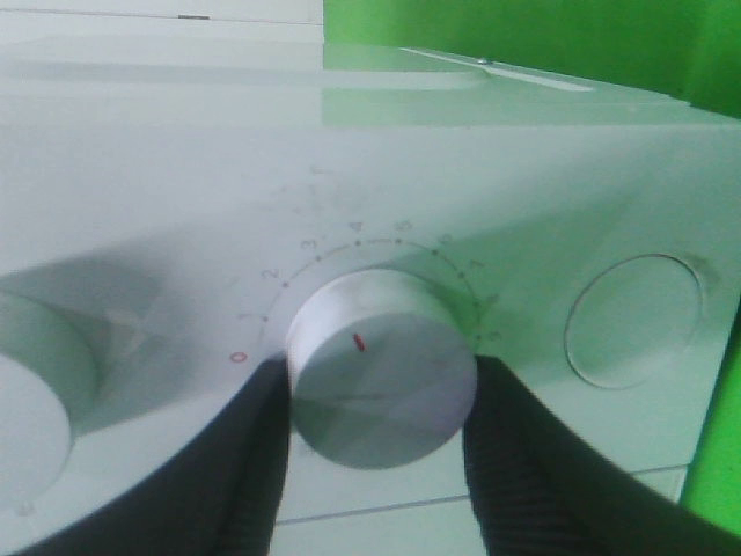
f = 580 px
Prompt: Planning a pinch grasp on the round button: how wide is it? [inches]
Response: About 1.4 inches

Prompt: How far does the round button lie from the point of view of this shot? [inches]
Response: About 5.4 inches

